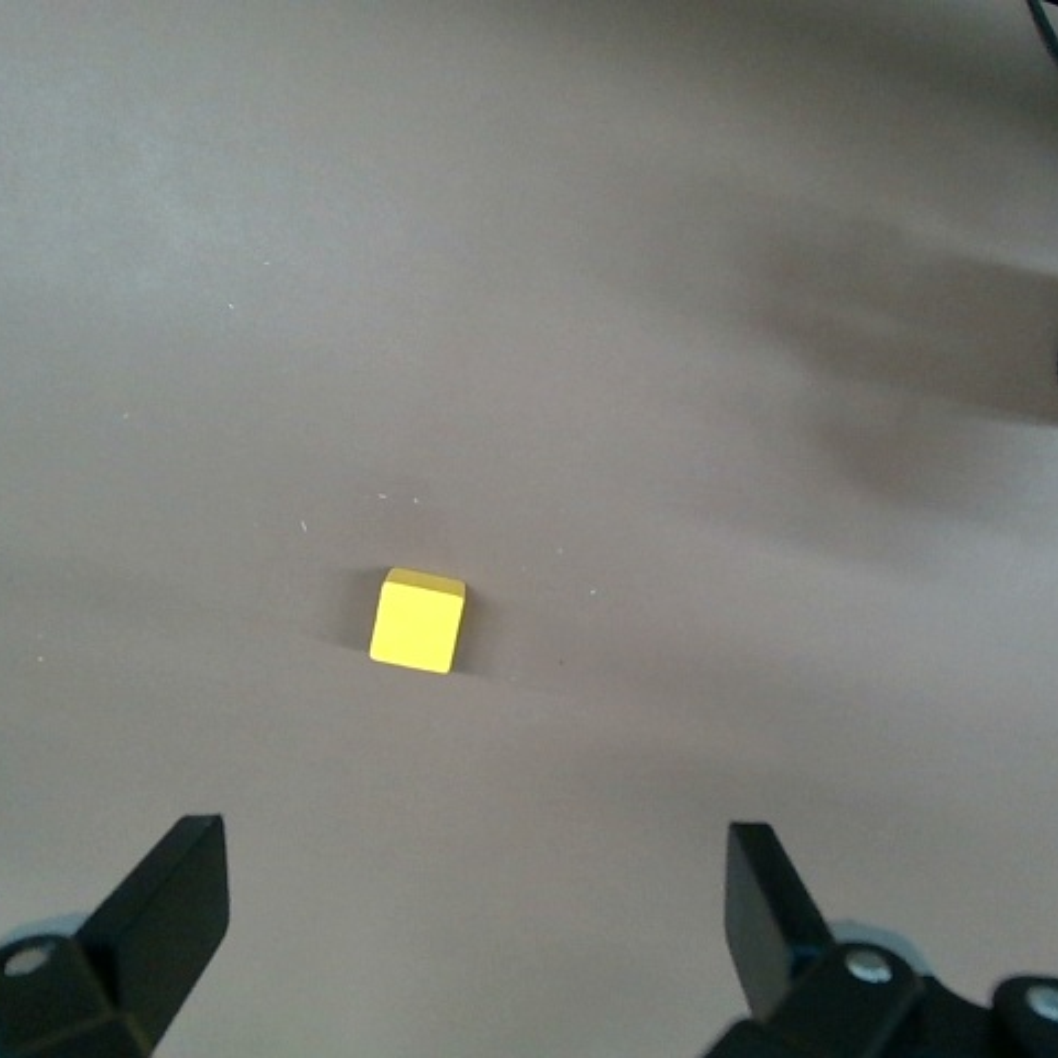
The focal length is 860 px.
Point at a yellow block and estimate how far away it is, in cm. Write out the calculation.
Position in the image: (419, 605)
Opposite edges: (376, 612), (456, 628)
Apparent span = √((456 - 376)² + (628 - 612)²) = 82 px
Real span ≈ 4.9 cm
Distance from the camera = focal length × real span / apparent span = 860 × 4.9 / 82 = 51.4 cm
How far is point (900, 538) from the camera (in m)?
0.574
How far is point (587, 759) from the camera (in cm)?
58.5
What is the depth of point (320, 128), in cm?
51.3
